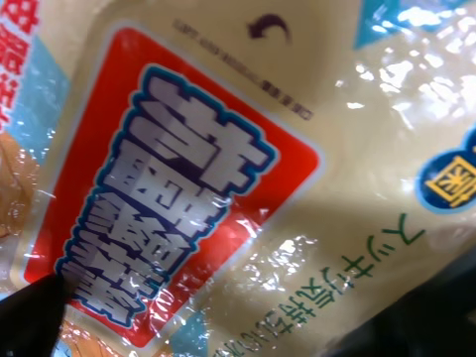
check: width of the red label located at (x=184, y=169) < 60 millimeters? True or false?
True.
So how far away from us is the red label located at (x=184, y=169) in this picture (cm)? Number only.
7
